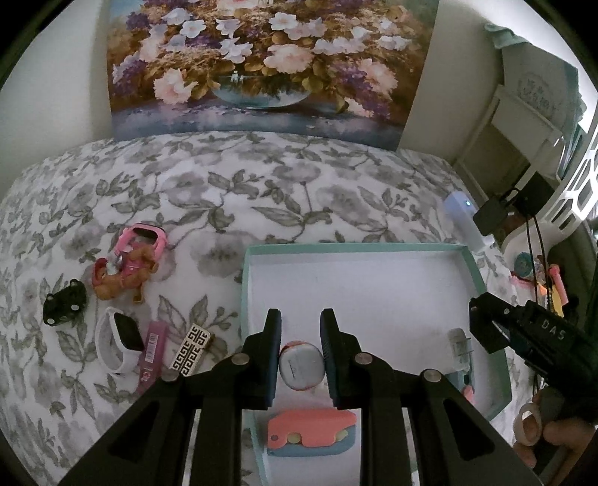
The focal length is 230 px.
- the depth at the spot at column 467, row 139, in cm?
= 44.0
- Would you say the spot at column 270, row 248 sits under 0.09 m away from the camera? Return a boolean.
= false
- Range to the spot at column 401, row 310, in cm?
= 22.5
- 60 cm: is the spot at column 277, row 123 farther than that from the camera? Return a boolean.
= false
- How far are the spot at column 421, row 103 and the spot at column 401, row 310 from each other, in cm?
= 46.3
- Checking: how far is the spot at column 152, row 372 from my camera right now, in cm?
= 14.8
